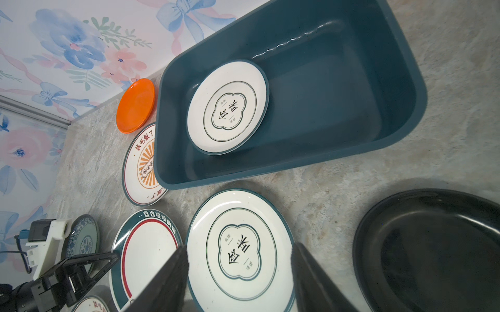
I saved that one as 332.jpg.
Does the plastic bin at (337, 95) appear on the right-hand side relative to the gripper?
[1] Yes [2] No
1
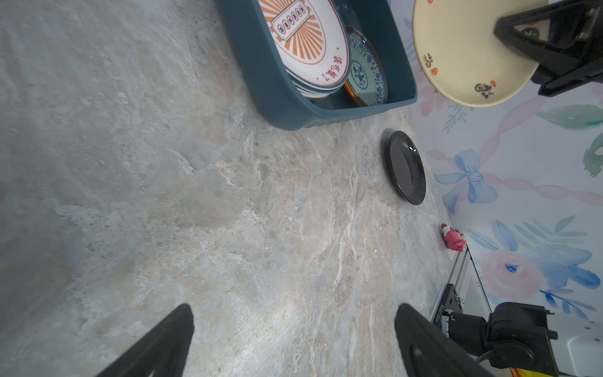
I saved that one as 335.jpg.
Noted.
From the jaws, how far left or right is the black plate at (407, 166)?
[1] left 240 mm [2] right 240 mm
2
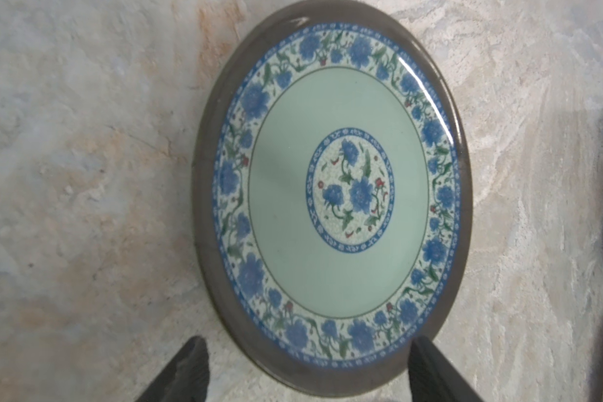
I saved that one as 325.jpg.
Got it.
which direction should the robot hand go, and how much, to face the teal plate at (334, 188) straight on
Right 9 mm, up 12 mm.
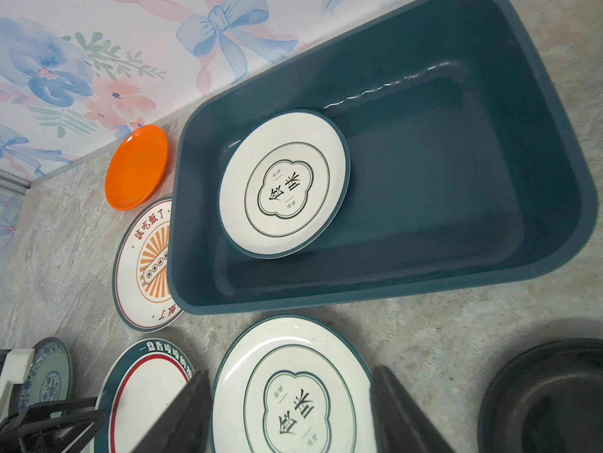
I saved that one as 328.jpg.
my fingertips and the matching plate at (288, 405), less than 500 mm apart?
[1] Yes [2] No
1
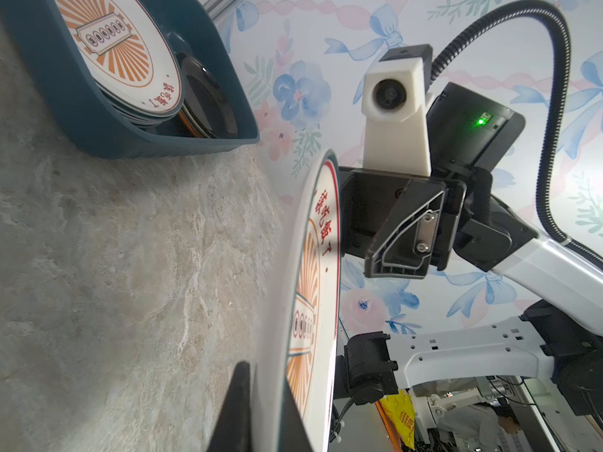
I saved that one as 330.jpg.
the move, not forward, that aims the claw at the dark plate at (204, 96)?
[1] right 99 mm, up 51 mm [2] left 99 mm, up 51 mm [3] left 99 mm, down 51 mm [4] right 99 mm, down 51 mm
2
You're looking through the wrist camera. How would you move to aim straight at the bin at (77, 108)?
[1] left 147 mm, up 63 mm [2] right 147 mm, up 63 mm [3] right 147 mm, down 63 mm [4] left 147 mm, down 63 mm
1
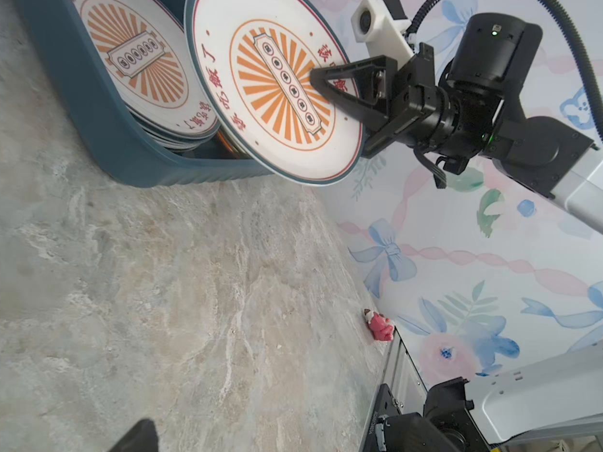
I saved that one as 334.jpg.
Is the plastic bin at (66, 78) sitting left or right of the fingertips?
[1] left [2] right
1
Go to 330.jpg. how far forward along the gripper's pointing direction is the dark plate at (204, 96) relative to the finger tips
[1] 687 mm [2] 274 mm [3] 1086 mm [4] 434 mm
4
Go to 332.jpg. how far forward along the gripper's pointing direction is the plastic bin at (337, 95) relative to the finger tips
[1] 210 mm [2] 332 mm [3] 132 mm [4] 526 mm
1
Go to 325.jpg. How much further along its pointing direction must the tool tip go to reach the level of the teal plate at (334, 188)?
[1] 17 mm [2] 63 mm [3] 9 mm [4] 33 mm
2
